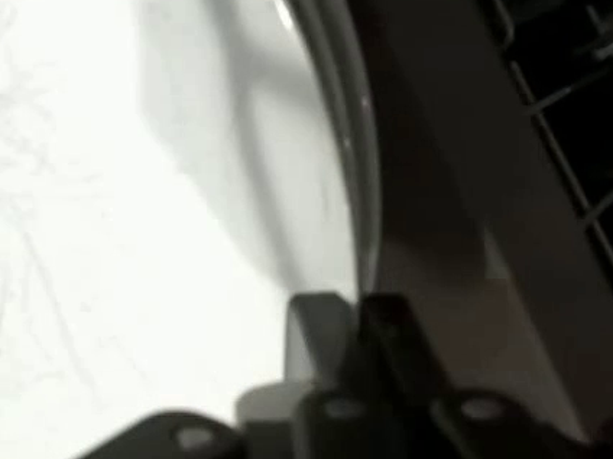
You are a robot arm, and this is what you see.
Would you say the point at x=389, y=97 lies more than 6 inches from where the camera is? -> yes
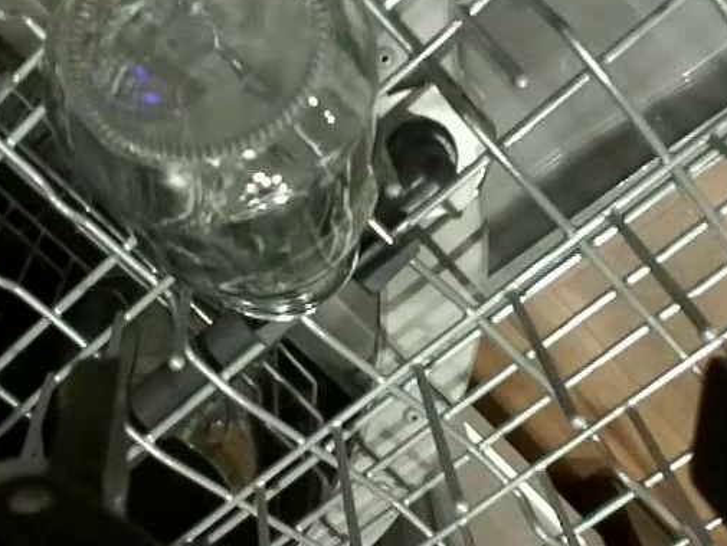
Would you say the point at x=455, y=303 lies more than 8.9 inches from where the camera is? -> yes
